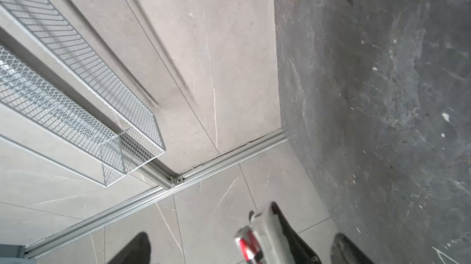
### how much distance between gripper fingers and the battery at (252, 252)
A rough figure will do.
About 15 millimetres

